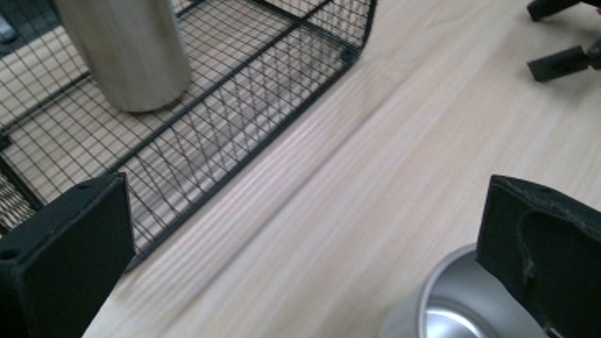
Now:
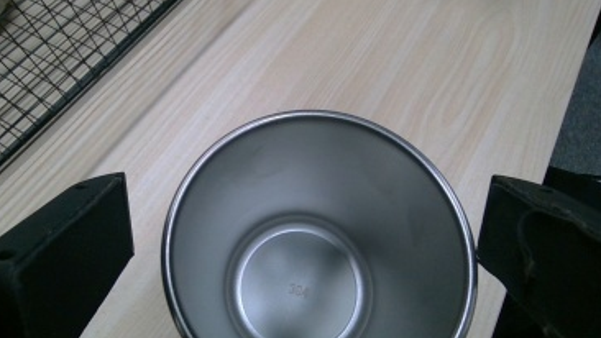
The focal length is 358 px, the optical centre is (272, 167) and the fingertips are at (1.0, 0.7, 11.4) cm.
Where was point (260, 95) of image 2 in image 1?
[398, 185]
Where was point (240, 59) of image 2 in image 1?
[380, 149]
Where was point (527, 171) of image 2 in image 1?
out of view
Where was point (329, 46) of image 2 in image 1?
[458, 147]
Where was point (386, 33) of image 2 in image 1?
[510, 141]
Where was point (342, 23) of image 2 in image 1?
[469, 127]
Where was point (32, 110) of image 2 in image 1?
[202, 183]
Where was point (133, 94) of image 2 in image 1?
[290, 169]
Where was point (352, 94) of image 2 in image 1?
[480, 194]
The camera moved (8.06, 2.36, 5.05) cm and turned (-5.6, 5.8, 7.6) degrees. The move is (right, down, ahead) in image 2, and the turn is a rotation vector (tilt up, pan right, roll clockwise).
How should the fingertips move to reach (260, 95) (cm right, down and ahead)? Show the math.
Same point in image 1: (398, 185)
Lens distortion: small
With the camera's turn undone = (398, 185) rotated by (5.6, -5.8, -7.6) degrees = (358, 136)
Disparity in x = 358 - 260 = 98 px
Pixels from centre = 358 - 272 = 86 px
Depth = (focal length · move right - pixels from centre · move ahead) / disparity = (358 · 8.06 - 86 · 5.05) / 98 = (2885.48 - 434.3) / 98 = 2451.18 / 98 = 25.0 cm
Right of the camera = (x - centre x) · depth / focal length = (260 - 272) · 25.0 / 358 = -0.8 cm
Down from the camera = (y - centre y) · depth / focal length = (95 - 167) · 25.0 / 358 = -5.0 cm
From the fingertips = (right, down, depth) - fingertips = (-0.8, -5.0, 25.0) - (1.0, 0.7, 11.4) = (-1.8, -5.7, 13.6) cm
Would closing now pinch that exact spot? no
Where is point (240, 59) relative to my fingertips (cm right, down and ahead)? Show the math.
Same point in image 1: (380, 149)
Lens distortion: small
With the camera's turn undone = (380, 149) rotated by (5.6, -5.8, -7.6) degrees = (337, 103)
Disparity in x = 337 - 240 = 97 px
Pixels from centre = 337 - 272 = 65 px
Depth = (focal length · move right - pixels from centre · move ahead) / disparity = (358 · 8.06 - 65 · 5.05) / 97 = (2885.48 - 328.25) / 97 = 2557.23 / 97 = 26.4 cm
Right of the camera = (x - centre x) · depth / focal length = (240 - 272) · 26.4 / 358 = -2.4 cm
Down from the camera = (y - centre y) · depth / focal length = (59 - 167) · 26.4 / 358 = -8.0 cm
From the fingertips = (right, down, depth) - fingertips = (-2.4, -8.0, 26.4) - (1.0, 0.7, 11.4) = (-3.4, -8.7, 15.0) cm
Would closing now pinch that exact spot? no
